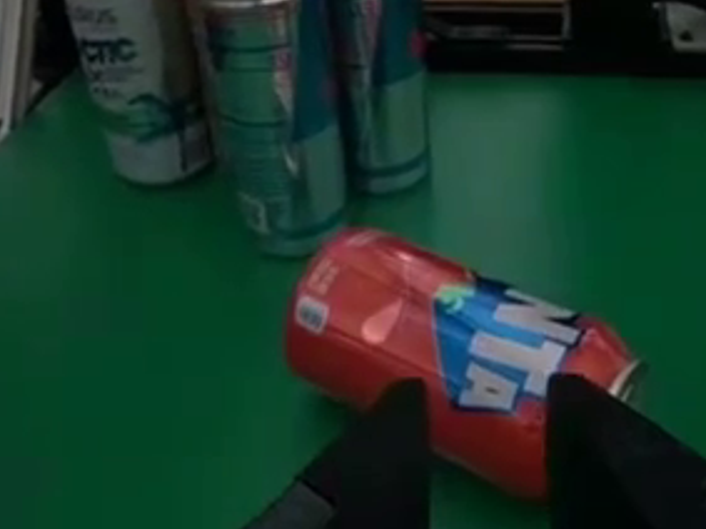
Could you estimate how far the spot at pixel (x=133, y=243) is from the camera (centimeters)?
approx. 41.6 centimeters
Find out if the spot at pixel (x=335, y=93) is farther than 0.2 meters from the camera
yes
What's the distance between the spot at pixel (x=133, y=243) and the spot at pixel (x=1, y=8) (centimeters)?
approx. 20.9 centimeters
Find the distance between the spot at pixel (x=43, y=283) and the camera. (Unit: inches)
approx. 15.7 inches
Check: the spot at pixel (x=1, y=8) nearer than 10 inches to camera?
no
